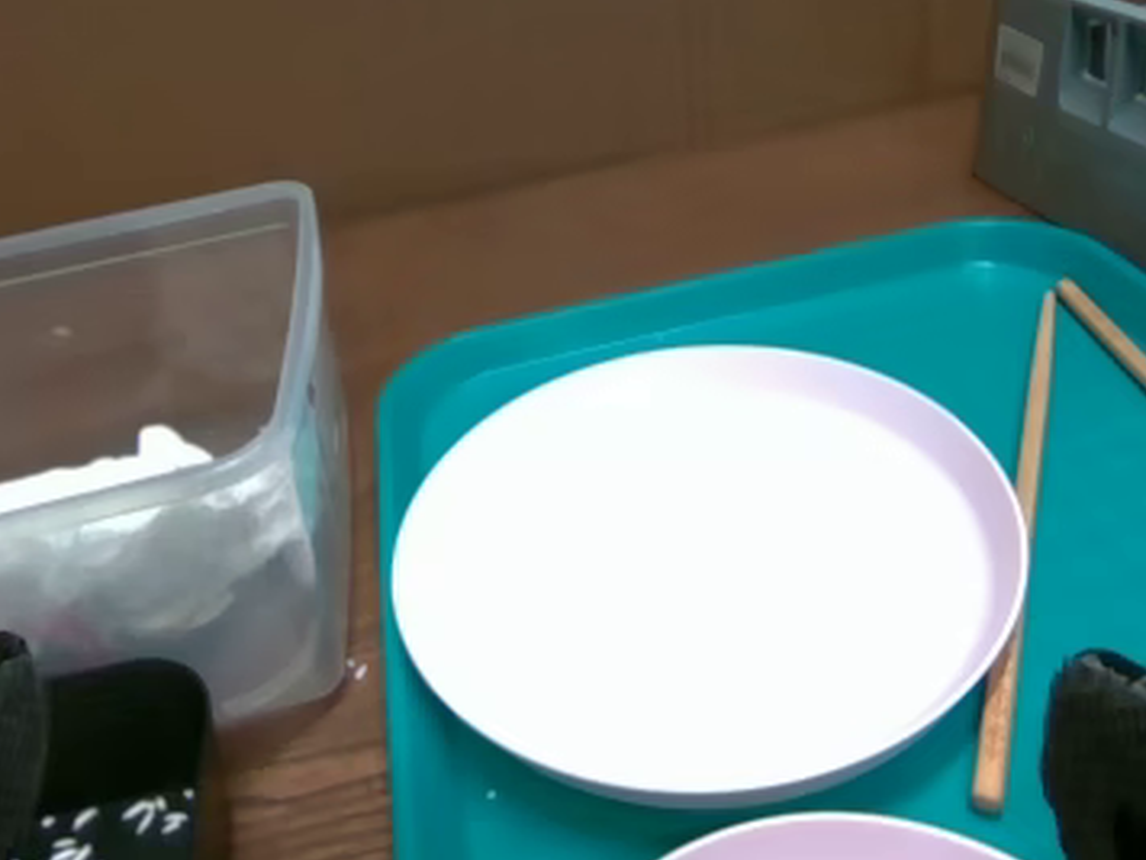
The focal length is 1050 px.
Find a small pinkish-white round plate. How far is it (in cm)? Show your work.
Location: (709, 565)
Opposite edges: (394, 578), (1025, 578)
Span in the image = 1025 - 394 = 631 px
Real span ≈ 17.9 cm
Distance from the camera = focal length × real span / span in the image = 1050 × 17.9 / 631 = 29.8 cm
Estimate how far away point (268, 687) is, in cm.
29.6
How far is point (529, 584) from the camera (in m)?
0.329
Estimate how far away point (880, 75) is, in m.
0.619
